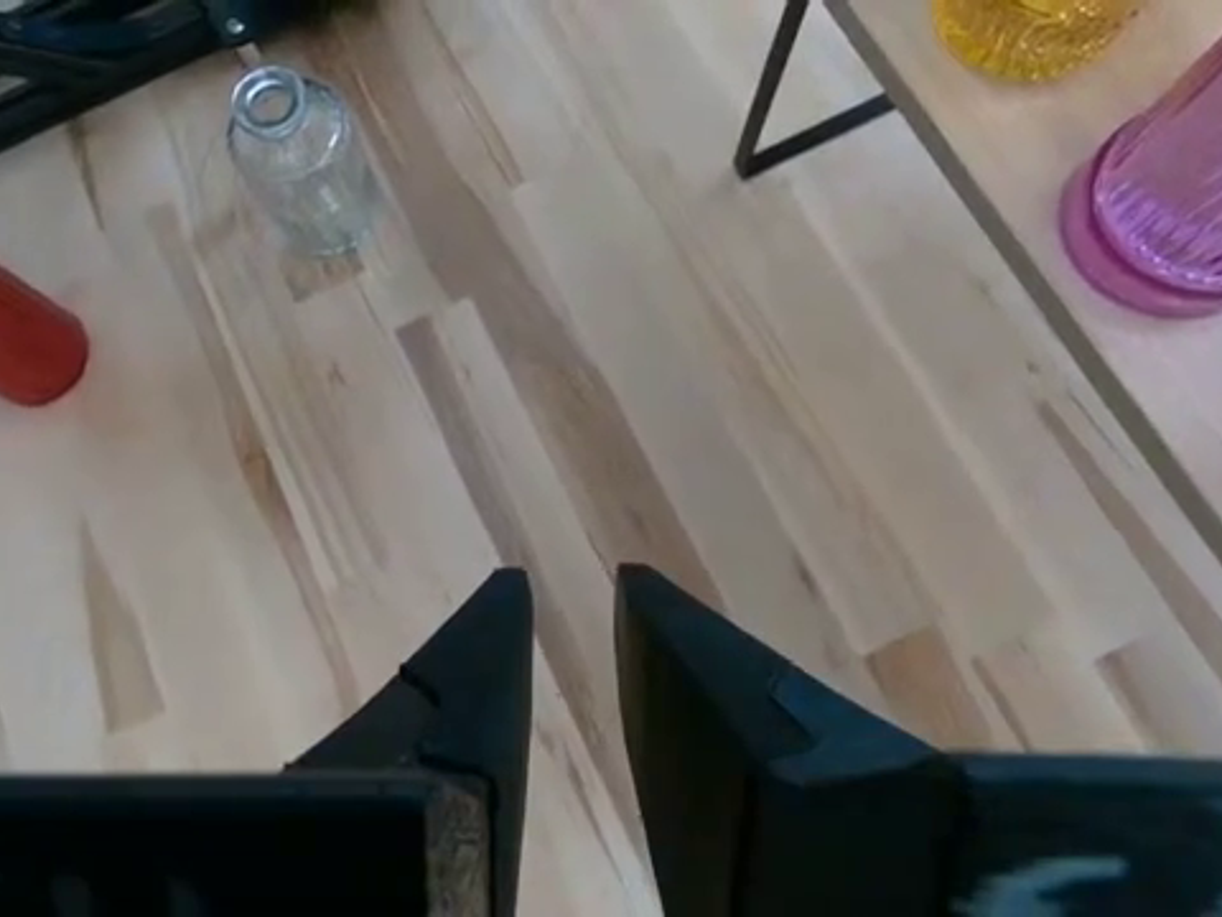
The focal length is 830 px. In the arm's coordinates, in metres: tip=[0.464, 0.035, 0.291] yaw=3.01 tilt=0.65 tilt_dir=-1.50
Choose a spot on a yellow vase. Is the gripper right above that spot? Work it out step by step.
Yellow vase: at (1024, 39)
Where the gripper would land: (612, 667)
Gap right in the picture ~ 0.143 m
Gap up in the picture ~ 0.191 m
Picture right, in the arm's axes = (cos(yaw), sin(yaw)) = (cos(3.01), sin(3.01)) = (-0.991, 0.131)
Picture up, in the arm's axes = (-sin(yaw), cos(yaw)) = (-0.131, -0.991)
Move = gap right * picture right + gap up * picture up = 0.143 * (-0.991, 0.131) + 0.191 * (-0.131, -0.991) = (-0.167, -0.171) m
Target = tip + move = (0.464, 0.035) + (-0.167, -0.171) = (0.297, -0.136) m
Distance to move = sqrt((-0.167)**2 + (-0.171)**2) = 0.239 m
Lined up (within 0.02 m)? 0.239 >= 0.02, so no
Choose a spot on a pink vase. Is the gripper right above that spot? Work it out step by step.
Pink vase: at (1177, 202)
Where the gripper would land: (612, 667)
Gap right in the picture ~ 0.169 m
Gap up in the picture ~ 0.124 m
Picture right, in the arm's axes = (cos(yaw), sin(yaw)) = (cos(3.01), sin(3.01)) = (-0.991, 0.131)
Picture up, in the arm's axes = (-sin(yaw), cos(yaw)) = (-0.131, -0.991)
Move = gap right * picture right + gap up * picture up = 0.169 * (-0.991, 0.131) + 0.124 * (-0.131, -0.991) = (-0.184, -0.101) m
Target = tip + move = (0.464, 0.035) + (-0.184, -0.101) = (0.280, -0.066) m
Distance to move = sqrt((-0.184)**2 + (-0.101)**2) = 0.210 m
Lined up (within 0.02 m)? 0.210 >= 0.02, so no
